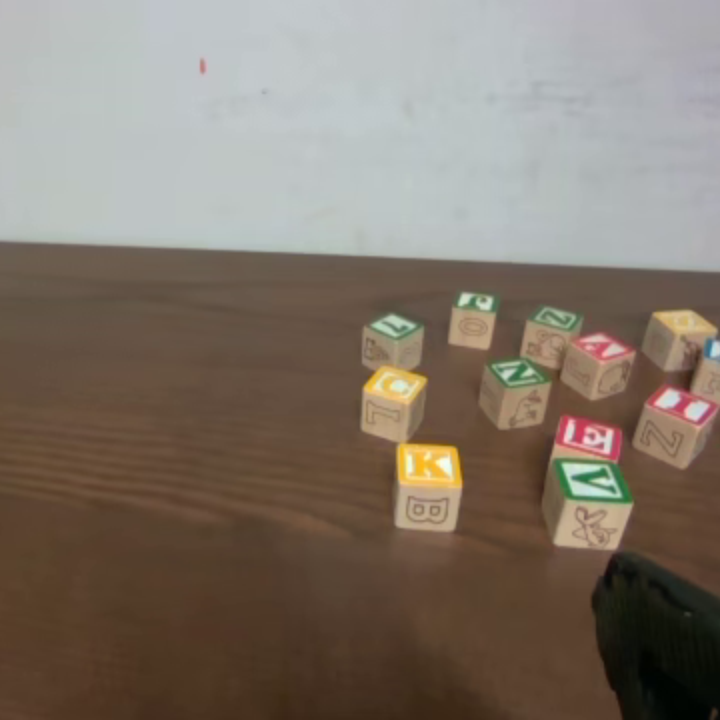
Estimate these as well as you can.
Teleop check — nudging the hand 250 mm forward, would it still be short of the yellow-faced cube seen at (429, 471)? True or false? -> False.
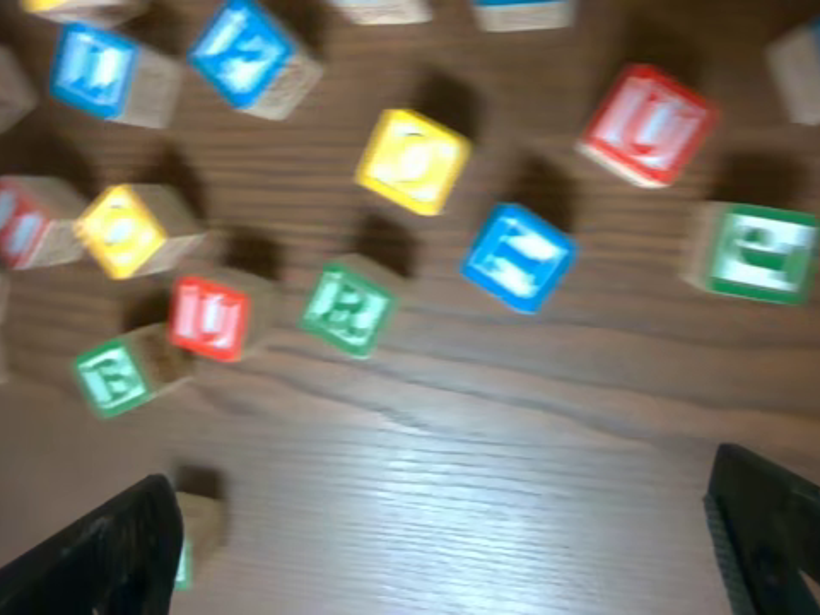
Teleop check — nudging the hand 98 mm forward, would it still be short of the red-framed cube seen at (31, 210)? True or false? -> True.
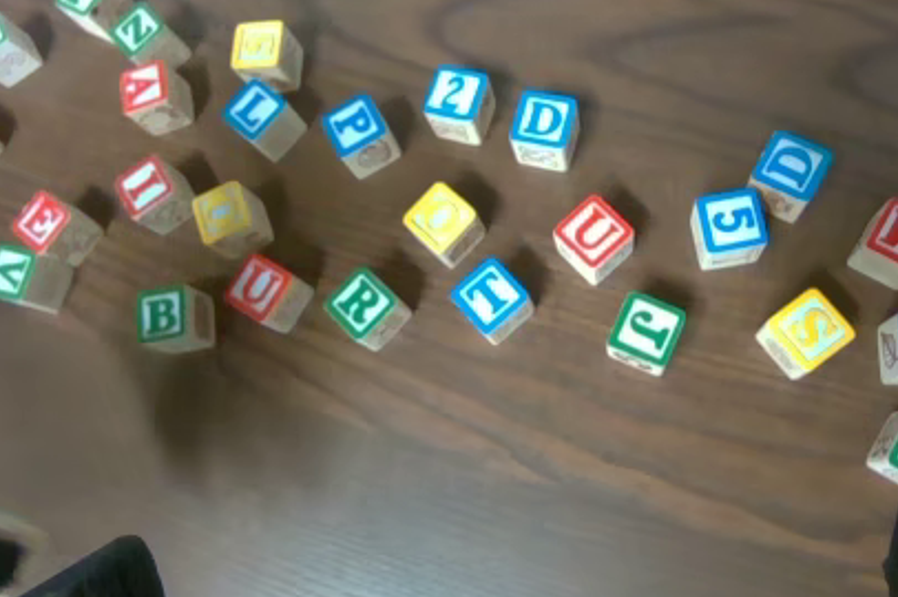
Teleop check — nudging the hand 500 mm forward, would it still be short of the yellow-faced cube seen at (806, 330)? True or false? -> False.
